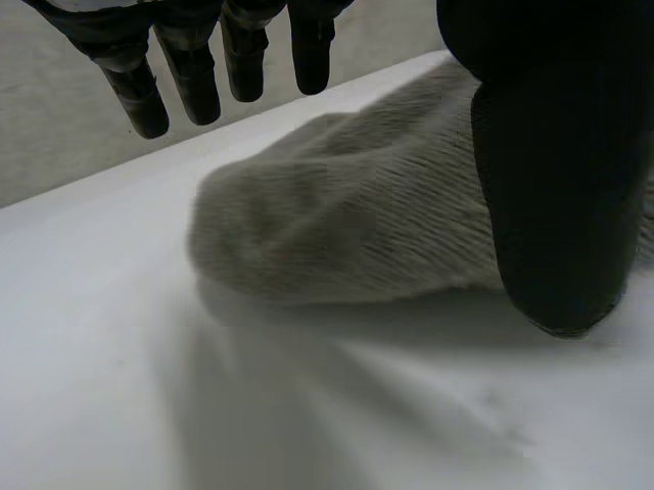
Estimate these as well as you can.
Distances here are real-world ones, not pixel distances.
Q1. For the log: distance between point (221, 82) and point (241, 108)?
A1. 0.058 meters

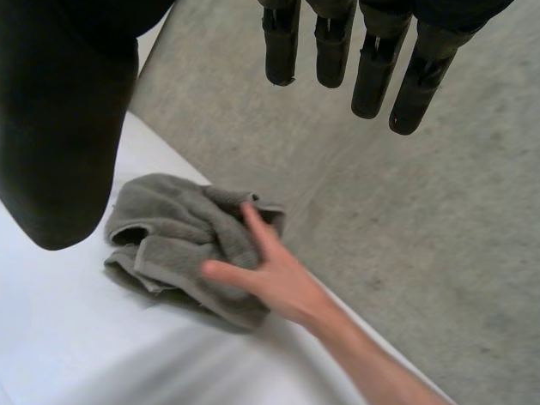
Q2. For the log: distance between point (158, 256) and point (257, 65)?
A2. 0.541 meters

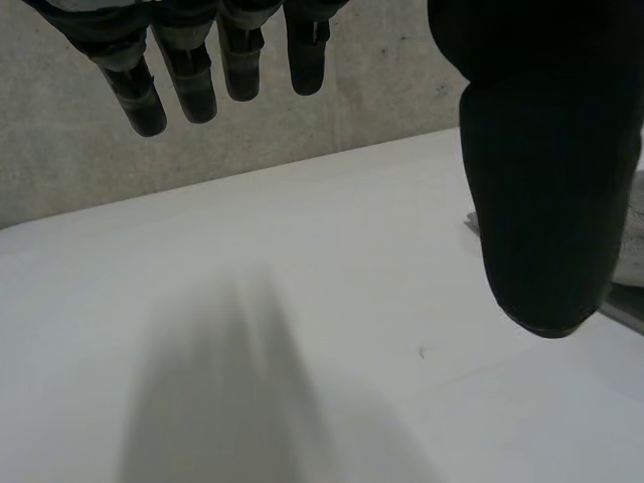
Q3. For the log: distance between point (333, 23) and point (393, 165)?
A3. 0.249 meters

